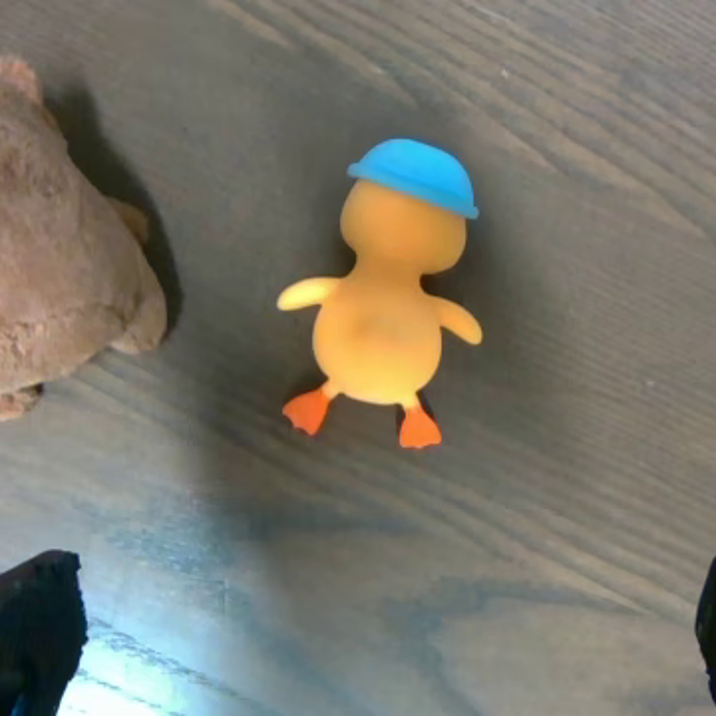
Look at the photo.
In OpenGL-style texture coordinates with v = 0 at the bottom of the image, which has the greater v, the brown plush seen at (0,281) or the blue cap seen at (402,166)?
A: the blue cap
B: the brown plush
A: the blue cap
If a bug swapped left and right in a detector, which object would it wrongly call the right one, the brown plush seen at (0,281) or the blue cap seen at (402,166)?
A: the blue cap
B: the brown plush
B: the brown plush
If a robot asked for the rightmost of the brown plush seen at (0,281) and the blue cap seen at (402,166) picked the brown plush seen at (0,281), did it make a mistake?
A: yes
B: no
A: yes
